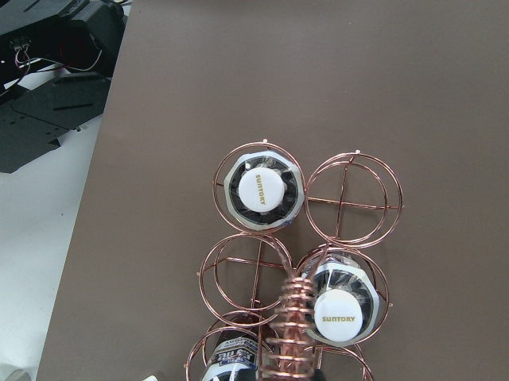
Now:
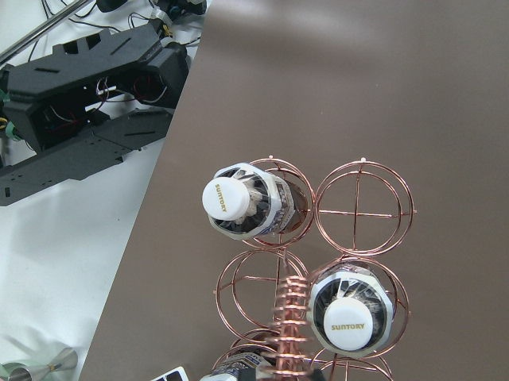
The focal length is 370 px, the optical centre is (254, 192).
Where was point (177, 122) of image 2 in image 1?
[117, 88]
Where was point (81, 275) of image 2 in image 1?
[24, 284]
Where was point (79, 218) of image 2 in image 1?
[15, 218]
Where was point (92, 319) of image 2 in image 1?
[42, 333]
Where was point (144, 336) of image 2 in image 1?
[103, 346]
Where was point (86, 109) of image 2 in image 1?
[5, 86]
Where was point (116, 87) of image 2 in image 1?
[40, 57]
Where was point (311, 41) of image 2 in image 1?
out of view
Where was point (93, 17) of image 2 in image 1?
out of view
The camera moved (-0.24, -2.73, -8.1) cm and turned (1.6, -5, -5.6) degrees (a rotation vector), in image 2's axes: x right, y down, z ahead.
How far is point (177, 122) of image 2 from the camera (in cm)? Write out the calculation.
Match in image 1: (117, 88)
Lens distortion: small
Corrected for the turn = (117, 88) rotated by (-1.6, 5, 5.6) degrees = (163, 91)
Shift in y = 91 - 122 = -31 px
Pixels from centre = 91 - 192 = -101 px
Depth = (focal length * move down - pixels from centre * move ahead) / shift = (370 * (-2.73) - (-101) * (-8.1)) / (-31) = (-1010.1 - 818.1) / (-31) = -1828.2 / (-31) = 59.0 cm
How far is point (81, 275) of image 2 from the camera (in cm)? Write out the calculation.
Match in image 1: (24, 284)
Lens distortion: small
Corrected for the turn = (24, 284) rotated by (-1.6, 5, 5.6) degrees = (57, 270)
Shift in x = 57 - 81 = -24 px
Pixels from centre = 57 - 254 = -197 px
Depth = (focal length * move right - pixels from centre * move ahead) / shift = (370 * (-0.24) - (-197) * (-8.1)) / (-24) = (-88.8 - 1595.7) / (-24) = -1684.5 / (-24) = 70.2 cm
